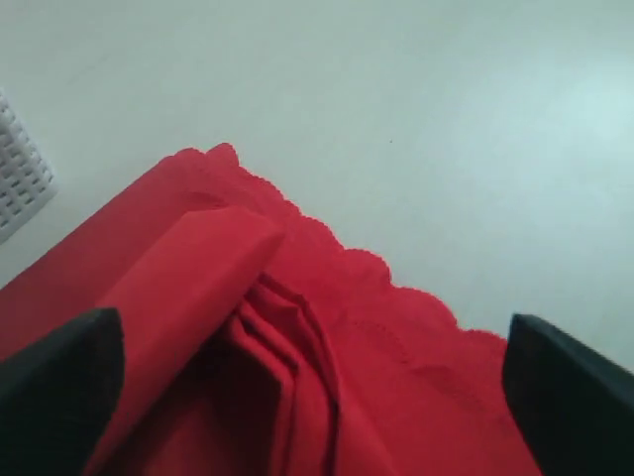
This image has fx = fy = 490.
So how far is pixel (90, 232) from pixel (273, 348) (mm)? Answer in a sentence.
The 3D distance between pixel (90, 232) and pixel (273, 348) comes to 119 millimeters.

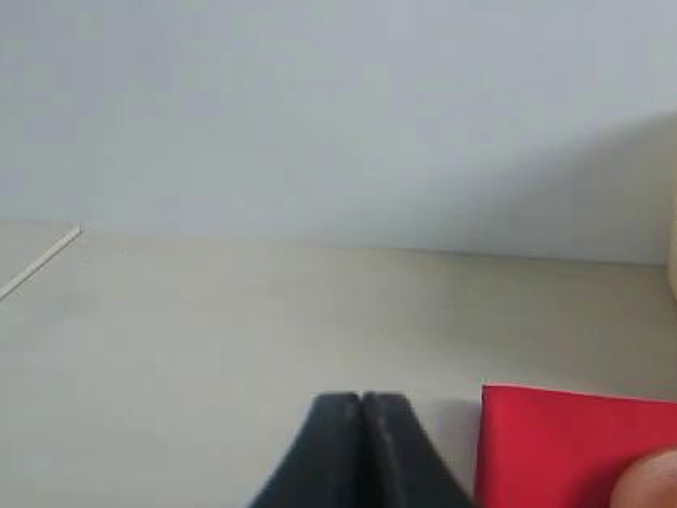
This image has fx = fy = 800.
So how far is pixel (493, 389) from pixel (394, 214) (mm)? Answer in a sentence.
The 3D distance between pixel (493, 389) and pixel (394, 214) comes to 249 millimeters.

